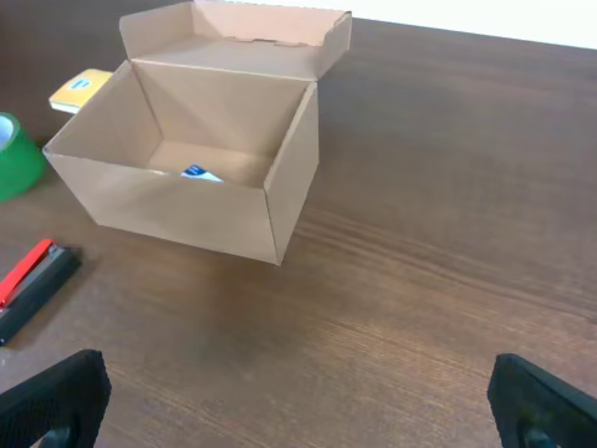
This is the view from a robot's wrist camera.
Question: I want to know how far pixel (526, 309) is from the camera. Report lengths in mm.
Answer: From the lens, pixel (526, 309) is about 320 mm away.

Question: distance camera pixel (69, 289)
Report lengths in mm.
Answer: Pixel (69, 289) is at a depth of 359 mm.

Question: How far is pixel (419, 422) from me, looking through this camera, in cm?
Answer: Along the camera's viewing axis, pixel (419, 422) is 27.6 cm out.

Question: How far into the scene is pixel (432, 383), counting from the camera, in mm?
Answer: The distance between the lens and pixel (432, 383) is 291 mm.

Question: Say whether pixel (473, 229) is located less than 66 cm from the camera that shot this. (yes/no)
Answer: yes

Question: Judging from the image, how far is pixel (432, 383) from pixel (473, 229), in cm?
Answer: The vector from pixel (432, 383) to pixel (473, 229) has a length of 15.1 cm.

